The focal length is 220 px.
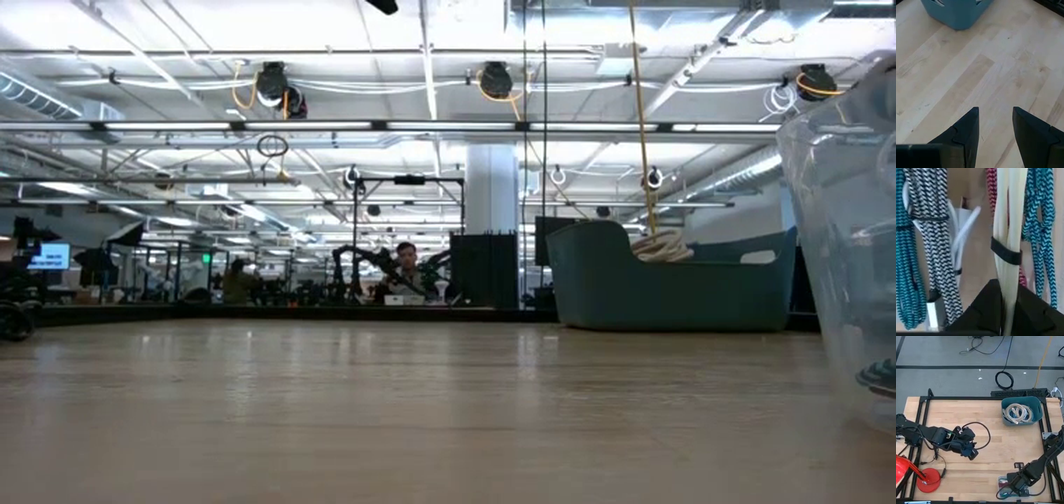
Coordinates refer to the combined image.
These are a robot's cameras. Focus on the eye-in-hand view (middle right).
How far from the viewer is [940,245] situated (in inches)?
4.96

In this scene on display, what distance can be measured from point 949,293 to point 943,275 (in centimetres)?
1.2

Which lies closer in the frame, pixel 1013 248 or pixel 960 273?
pixel 1013 248

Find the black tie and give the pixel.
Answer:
[1005, 252]

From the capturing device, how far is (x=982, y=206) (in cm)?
15.2

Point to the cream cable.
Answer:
(1005, 202)

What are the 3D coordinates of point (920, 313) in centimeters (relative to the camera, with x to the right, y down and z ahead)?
(-4.5, 4.7, 16.4)

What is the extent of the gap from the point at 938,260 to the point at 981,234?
0.046 metres

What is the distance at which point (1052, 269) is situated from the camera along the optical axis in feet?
0.487

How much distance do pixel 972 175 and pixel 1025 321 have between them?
111mm

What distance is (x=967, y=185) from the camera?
5.89 inches

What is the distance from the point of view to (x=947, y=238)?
0.420 ft

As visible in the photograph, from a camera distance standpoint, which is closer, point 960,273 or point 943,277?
point 943,277

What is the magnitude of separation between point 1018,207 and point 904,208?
89 mm

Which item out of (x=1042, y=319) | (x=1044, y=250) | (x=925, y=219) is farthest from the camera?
(x=1044, y=250)

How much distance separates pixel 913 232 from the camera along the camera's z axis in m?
0.151

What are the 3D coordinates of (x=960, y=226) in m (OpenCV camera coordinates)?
(-0.013, -0.017, 0.140)

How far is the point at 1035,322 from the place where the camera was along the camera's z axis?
0.206 ft

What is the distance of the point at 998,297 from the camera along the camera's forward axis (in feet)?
0.272
